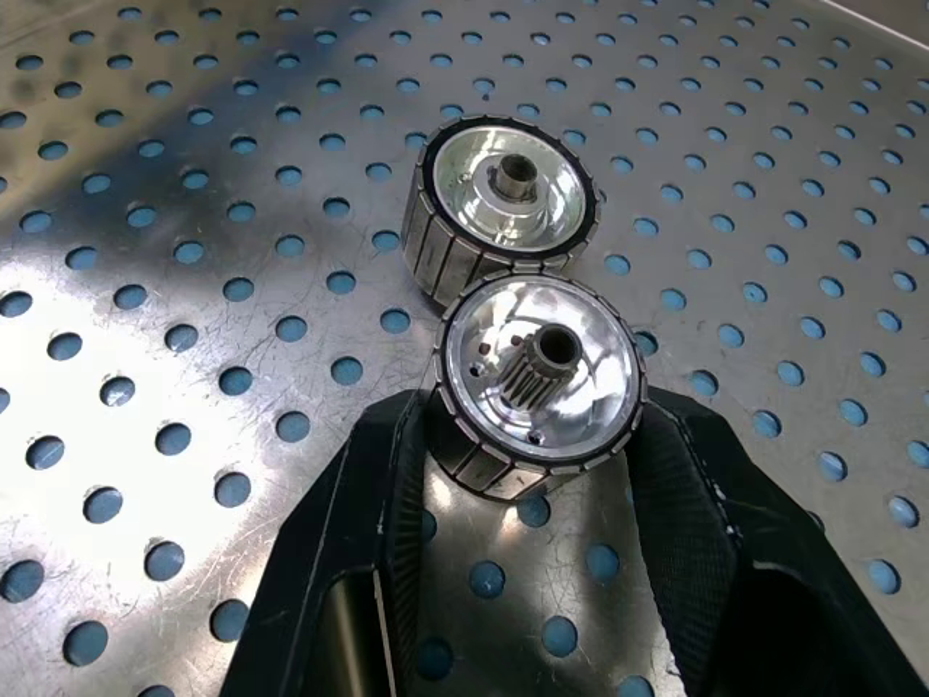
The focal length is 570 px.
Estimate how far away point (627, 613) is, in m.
0.098
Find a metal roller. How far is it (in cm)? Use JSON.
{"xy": [501, 196], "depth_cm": 10.5}
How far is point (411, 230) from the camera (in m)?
0.111
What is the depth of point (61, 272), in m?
0.115
